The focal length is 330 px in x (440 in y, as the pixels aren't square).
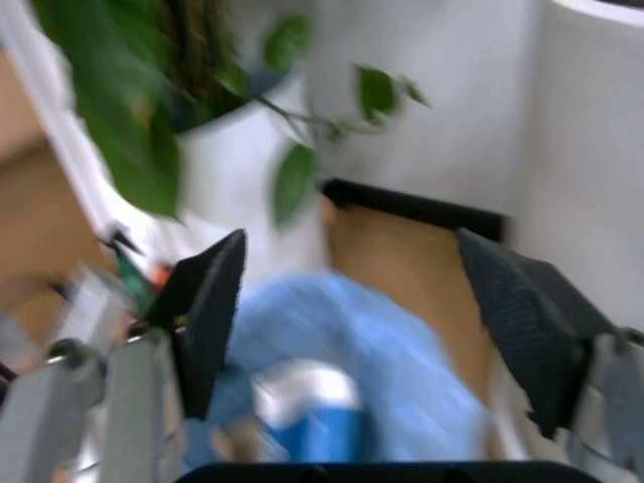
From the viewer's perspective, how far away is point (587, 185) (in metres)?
0.226

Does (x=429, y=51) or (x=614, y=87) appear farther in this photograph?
(x=429, y=51)

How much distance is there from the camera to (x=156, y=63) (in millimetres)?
333

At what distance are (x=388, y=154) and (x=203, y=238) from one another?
549 millimetres

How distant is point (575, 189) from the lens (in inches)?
9.35

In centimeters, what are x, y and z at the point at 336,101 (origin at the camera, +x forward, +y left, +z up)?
(94.7, -5.4, 31.1)

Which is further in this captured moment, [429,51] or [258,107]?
[429,51]

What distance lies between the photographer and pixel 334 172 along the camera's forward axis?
1074 mm

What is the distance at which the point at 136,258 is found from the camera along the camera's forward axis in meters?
0.882

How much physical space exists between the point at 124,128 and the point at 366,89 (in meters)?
0.297

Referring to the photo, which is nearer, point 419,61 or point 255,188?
point 255,188

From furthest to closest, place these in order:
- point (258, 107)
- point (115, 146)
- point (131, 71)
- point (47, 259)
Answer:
point (47, 259) > point (258, 107) > point (115, 146) > point (131, 71)

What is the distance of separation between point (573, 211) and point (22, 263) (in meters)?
1.237

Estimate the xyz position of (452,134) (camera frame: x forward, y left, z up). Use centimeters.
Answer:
(78.5, -32.6, 19.9)

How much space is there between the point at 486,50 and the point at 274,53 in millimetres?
466

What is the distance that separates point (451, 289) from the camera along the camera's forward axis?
2.525 feet

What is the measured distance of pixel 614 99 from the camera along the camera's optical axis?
194mm

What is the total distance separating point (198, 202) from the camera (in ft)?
1.886

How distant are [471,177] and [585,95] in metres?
0.625

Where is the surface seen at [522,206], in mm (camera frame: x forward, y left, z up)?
(314, -200, 27)

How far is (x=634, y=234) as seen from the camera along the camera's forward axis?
205 mm

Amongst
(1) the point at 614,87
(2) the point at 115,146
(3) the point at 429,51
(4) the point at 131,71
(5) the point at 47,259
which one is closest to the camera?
(1) the point at 614,87

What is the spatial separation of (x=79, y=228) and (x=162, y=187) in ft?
2.450
